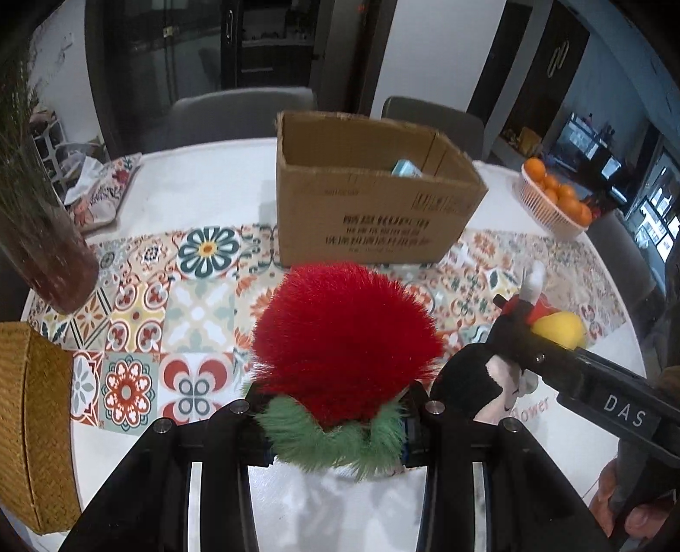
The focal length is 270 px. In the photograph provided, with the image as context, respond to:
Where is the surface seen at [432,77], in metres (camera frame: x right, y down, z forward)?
(0.505, -1.097, 1.087)

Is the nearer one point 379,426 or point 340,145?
point 379,426

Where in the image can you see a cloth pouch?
(102, 196)

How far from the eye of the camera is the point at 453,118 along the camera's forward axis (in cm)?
64.3

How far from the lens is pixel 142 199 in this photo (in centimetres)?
38.5

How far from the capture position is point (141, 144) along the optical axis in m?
1.176

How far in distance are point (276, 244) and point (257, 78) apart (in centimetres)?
316.5

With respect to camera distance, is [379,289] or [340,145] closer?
[379,289]

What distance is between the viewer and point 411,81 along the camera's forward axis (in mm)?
1118

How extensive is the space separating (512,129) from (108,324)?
324.3 centimetres

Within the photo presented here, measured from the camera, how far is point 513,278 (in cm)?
40.4

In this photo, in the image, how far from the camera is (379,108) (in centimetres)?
125.3

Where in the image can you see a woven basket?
[29, 429]

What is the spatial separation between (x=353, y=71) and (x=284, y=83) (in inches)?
72.42

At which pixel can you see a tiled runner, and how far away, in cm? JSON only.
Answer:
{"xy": [189, 300], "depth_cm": 29.1}

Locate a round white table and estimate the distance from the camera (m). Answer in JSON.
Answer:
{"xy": [201, 187], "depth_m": 0.415}

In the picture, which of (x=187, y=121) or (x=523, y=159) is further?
(x=523, y=159)

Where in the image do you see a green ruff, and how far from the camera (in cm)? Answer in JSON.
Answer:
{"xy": [302, 432], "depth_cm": 6.7}

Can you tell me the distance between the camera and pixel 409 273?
1.204ft

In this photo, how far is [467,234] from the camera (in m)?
0.445

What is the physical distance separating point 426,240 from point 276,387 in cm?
29.8

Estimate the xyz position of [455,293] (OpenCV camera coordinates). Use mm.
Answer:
(167, 24, 359)

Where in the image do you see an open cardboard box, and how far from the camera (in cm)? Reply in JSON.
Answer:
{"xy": [370, 213], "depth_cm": 27.7}
